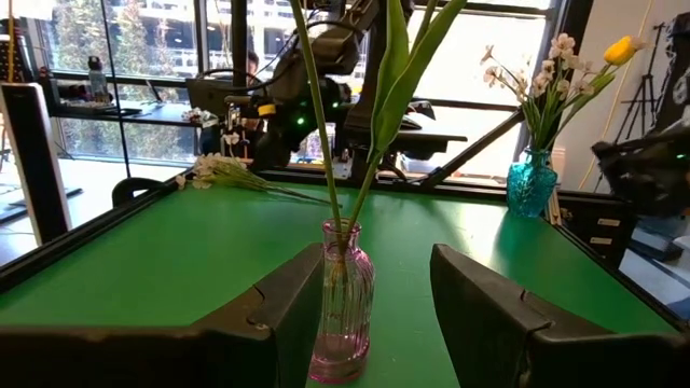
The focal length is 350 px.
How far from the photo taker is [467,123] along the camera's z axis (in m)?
3.018

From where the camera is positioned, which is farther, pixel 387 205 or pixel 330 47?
pixel 387 205

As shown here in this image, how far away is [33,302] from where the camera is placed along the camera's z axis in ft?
1.132

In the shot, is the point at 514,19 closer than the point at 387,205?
No

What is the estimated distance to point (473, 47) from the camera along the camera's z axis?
2.893 metres

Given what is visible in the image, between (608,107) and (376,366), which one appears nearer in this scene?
(376,366)

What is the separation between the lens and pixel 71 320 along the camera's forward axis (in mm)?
326

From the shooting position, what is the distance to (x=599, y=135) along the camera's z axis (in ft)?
10.469

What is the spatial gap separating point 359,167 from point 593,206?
50.3 cm

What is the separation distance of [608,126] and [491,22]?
1.495 metres

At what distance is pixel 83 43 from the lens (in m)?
2.740

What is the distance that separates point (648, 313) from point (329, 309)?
417 millimetres

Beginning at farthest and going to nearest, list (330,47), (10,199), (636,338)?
(10,199)
(330,47)
(636,338)

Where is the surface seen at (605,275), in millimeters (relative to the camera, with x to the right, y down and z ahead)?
(369, 112, 496)

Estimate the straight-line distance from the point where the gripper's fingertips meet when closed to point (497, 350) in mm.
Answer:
48

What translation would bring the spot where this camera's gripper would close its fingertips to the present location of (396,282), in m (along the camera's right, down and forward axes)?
(0.049, 0.087, 0.324)

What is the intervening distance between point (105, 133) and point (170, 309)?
340.2 centimetres

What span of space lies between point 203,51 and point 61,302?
3.128 meters

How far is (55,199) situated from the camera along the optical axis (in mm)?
1734

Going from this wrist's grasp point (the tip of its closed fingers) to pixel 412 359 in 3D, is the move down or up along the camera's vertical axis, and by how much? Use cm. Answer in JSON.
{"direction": "down", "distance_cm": 12.9}

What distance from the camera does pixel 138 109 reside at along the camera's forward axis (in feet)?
6.661

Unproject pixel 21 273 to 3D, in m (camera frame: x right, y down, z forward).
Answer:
(-0.352, 0.081, 0.372)

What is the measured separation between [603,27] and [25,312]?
154.71 inches

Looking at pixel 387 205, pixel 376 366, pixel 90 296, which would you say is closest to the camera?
pixel 376 366

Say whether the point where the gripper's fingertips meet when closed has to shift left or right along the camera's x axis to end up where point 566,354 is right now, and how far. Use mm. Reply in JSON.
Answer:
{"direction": "right", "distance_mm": 21}

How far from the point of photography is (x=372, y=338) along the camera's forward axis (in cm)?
33.8

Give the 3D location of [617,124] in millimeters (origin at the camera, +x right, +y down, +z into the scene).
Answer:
(2497, -679, 3204)
